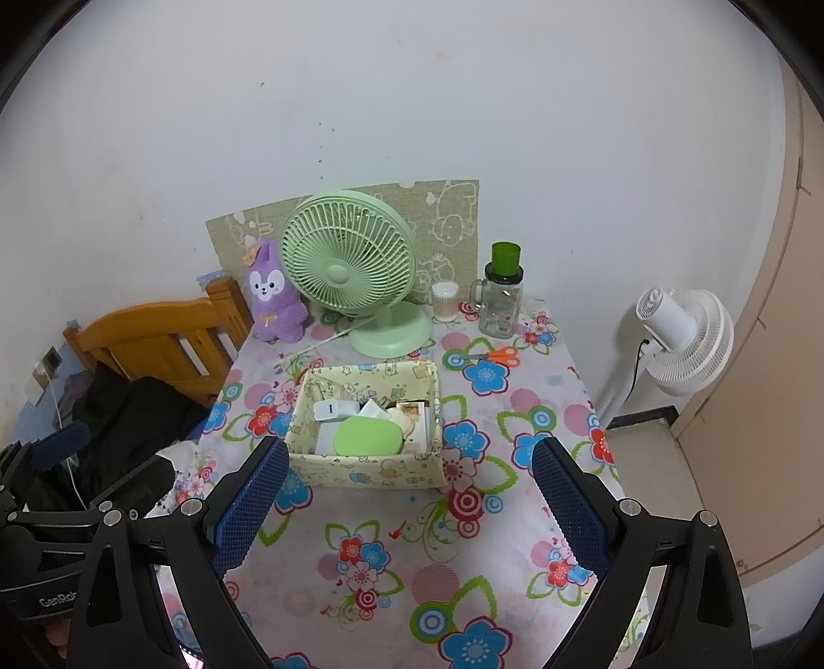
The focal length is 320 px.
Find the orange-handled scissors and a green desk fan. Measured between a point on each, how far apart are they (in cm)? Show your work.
Orange-handled scissors: at (504, 356), depth ≈ 58.6 cm
Green desk fan: at (347, 254), depth ≈ 41.2 cm
Offset across the image ≈ 30.1 cm
Depth offset = 58.6 − 41.2 = 17.4 cm
Straight-line distance = √(offset across the image² + depth offset²) = √(30.1² + 17.4²) = 34.8 cm
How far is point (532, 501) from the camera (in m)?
0.377
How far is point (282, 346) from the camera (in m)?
0.670
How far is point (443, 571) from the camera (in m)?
0.323
